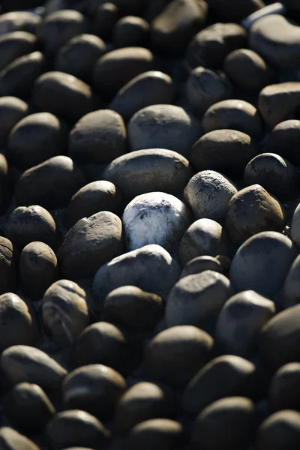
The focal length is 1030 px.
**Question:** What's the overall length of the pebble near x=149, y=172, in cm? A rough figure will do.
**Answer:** 9 cm.

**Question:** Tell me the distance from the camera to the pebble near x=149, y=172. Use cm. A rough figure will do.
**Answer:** 101 cm.

